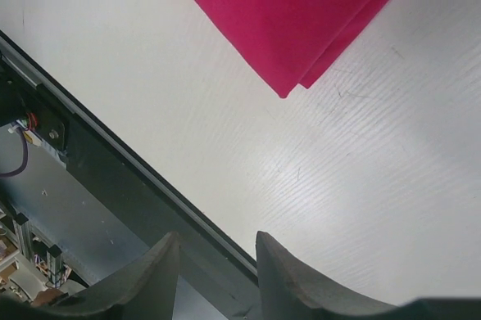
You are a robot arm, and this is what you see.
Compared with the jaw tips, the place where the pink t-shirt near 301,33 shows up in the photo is higher.
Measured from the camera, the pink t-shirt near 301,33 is 198 mm away.
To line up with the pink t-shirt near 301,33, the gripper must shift right.
